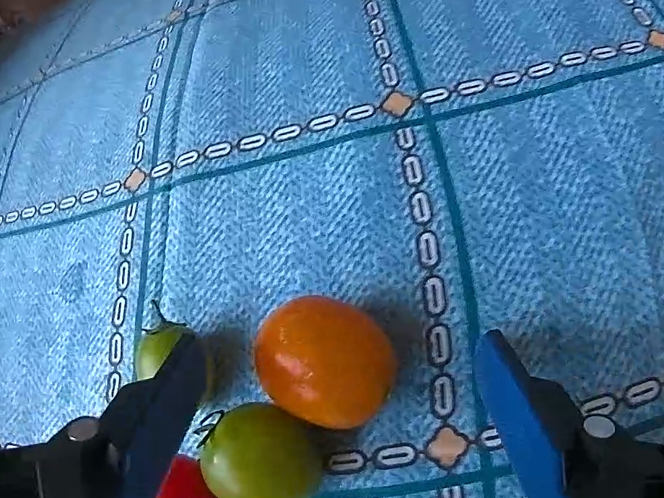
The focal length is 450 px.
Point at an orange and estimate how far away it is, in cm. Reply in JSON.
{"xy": [327, 362], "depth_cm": 11.1}
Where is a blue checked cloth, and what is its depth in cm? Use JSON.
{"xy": [539, 102], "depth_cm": 15.9}
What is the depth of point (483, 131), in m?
0.16
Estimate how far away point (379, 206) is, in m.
0.16
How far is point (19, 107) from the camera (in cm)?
26.3
